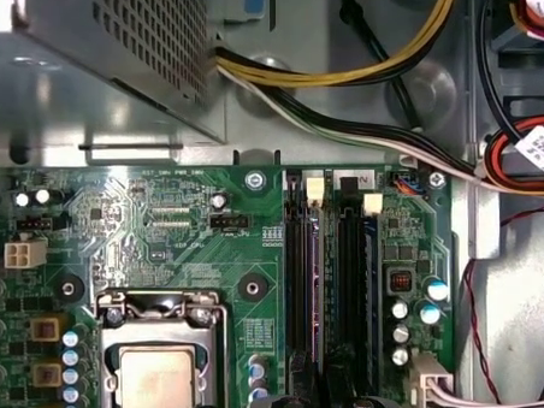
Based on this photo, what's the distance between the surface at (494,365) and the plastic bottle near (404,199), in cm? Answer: I don't see any plastic bottle in this image.
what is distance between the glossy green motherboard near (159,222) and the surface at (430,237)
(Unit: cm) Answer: I get 10.9cm.
